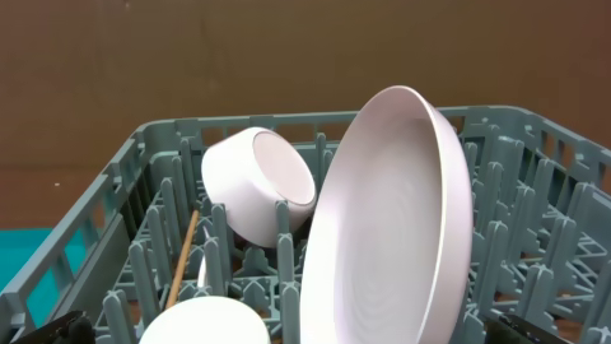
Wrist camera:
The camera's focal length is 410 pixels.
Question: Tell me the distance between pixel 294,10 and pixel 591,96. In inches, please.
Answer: 17.1 inches.

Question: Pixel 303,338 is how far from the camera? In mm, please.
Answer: 273 millimetres.

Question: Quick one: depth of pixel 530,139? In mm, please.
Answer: 516 millimetres.

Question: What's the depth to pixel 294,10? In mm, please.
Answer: 551 millimetres.

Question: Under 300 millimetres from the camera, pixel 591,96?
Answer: Nope.

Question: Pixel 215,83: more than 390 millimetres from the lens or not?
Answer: Yep.

